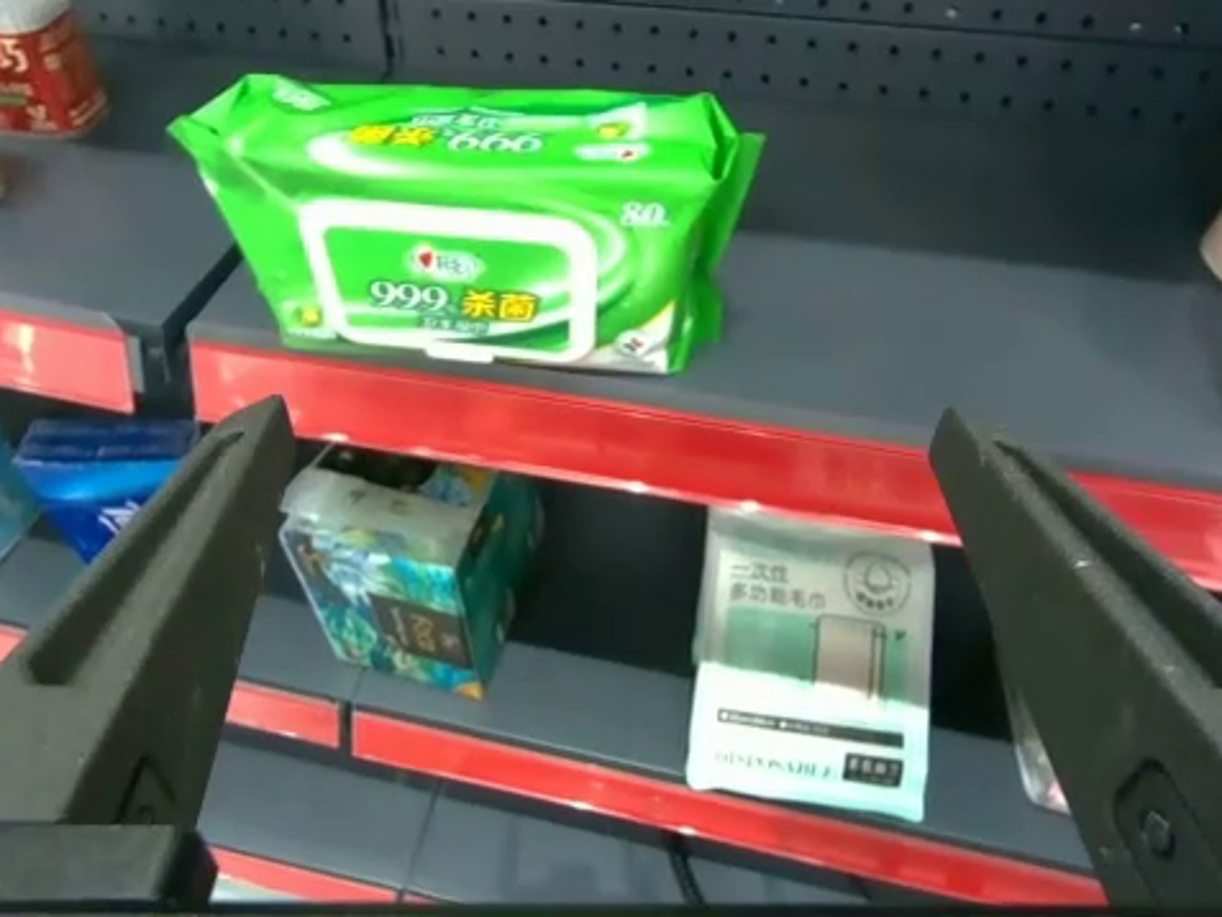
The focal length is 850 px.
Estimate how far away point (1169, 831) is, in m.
0.078
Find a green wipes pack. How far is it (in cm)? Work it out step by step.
Position in the image: (480, 226)
Edges: (222, 212), (729, 236)
Size in the image = √((729 − 222)² + (236 − 212)²) = 508 px
Real size ≈ 19.7 cm
Depth = focal length × real size / size in the image = 850 × 19.7 / 508 = 33.0 cm
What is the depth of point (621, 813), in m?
0.651
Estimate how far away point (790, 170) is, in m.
0.482
